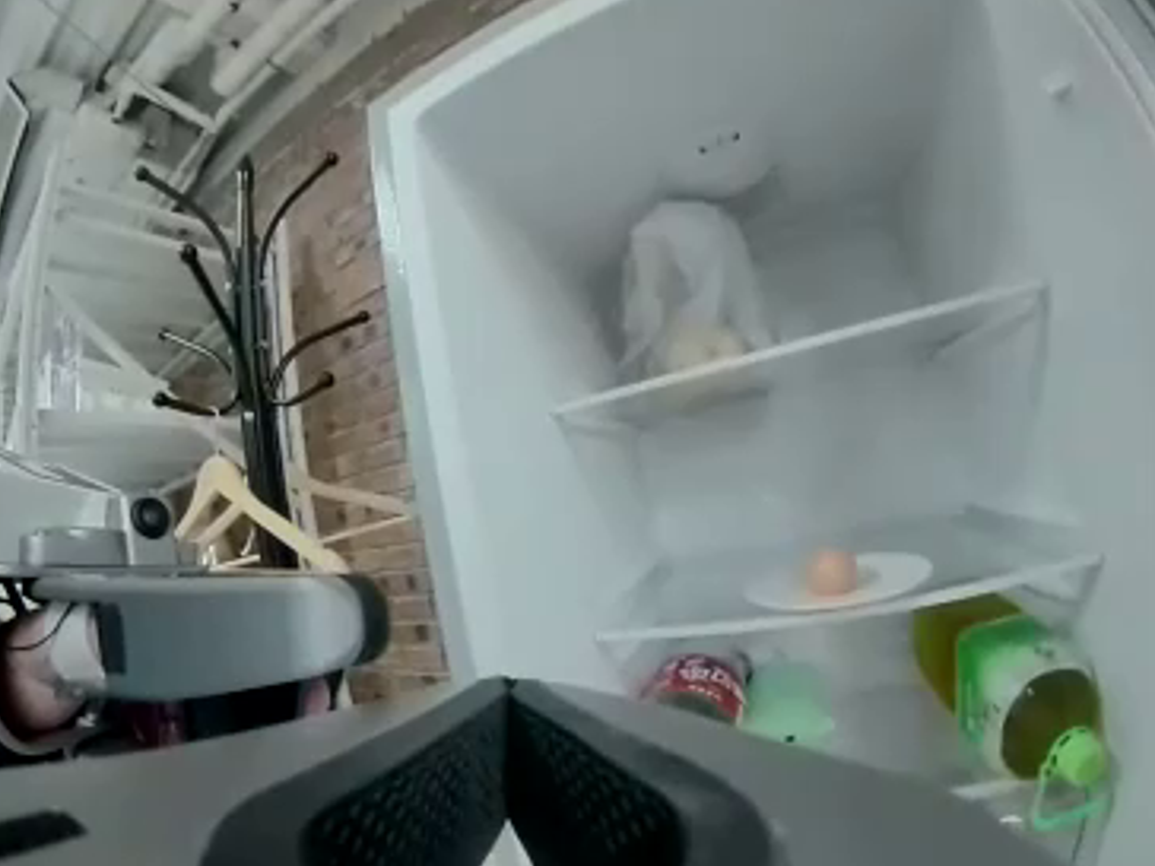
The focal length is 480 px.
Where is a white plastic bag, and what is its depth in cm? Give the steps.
Pixel: (693, 287)
Opposite edges: (621, 297), (748, 269)
Apparent size = sqrt((748 - 621)^2 + (297 - 269)^2) = 130 px
Physical size: about 13.3 cm
Depth = focal length * physical size / apparent size = 480 * 13.3 / 130 = 49.1 cm
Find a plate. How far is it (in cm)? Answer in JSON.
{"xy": [883, 572], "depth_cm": 33.3}
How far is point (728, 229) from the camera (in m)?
0.421
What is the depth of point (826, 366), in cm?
54.5
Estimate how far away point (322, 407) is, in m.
1.382
